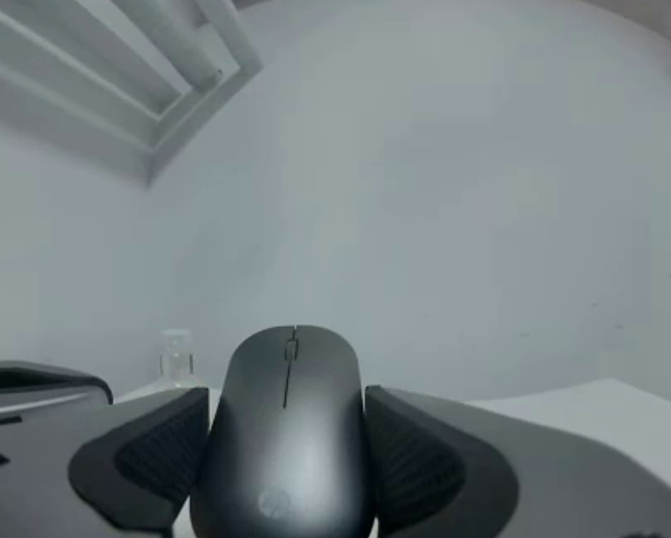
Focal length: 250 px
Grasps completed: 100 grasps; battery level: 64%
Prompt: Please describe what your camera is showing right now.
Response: A dark computer mouse sits between two grey and black gripper fingers, with a pale wall behind it and a white slatted structure at the upper left.

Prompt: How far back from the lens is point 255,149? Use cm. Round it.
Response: 77 cm, roughly.

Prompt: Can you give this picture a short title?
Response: Dark mouse between gripper fingers

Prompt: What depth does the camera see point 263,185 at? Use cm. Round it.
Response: Roughly 76 cm.

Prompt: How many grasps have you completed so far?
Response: 100 grasps

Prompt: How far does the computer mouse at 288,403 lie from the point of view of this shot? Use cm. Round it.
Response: 8 cm from the camera.

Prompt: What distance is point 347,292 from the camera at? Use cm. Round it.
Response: It's about 70 cm away.

